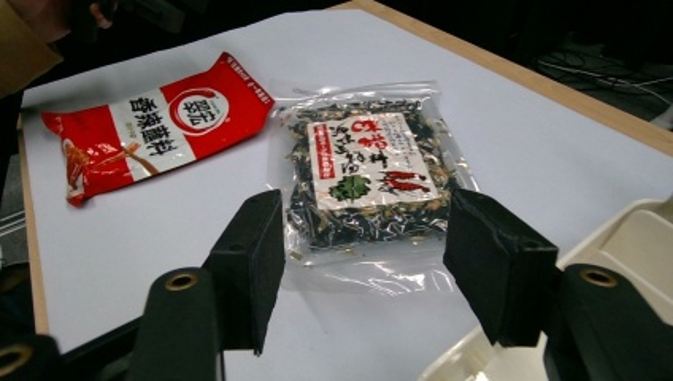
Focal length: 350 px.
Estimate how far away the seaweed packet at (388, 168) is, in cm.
31.3
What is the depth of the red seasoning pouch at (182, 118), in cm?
33.8
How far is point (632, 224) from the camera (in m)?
0.21
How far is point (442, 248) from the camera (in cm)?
24.8
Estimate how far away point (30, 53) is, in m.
0.34
